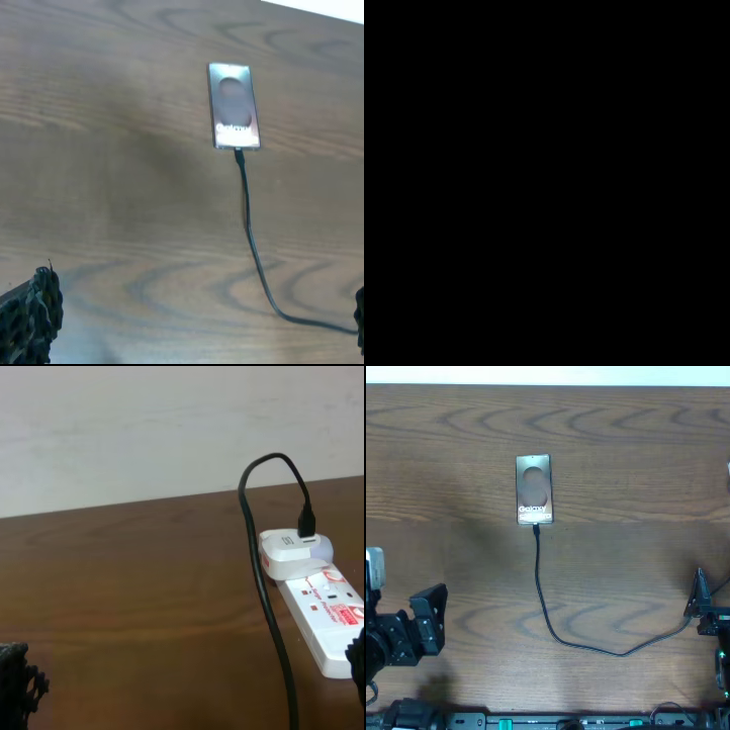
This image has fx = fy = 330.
How far should the end effector advance along its axis to be level with the charger @ (249,223)? -> Close to 0.333 m.
Should the end effector go left or right so it's aligned with the charger @ (249,223)? -> Right, I think.
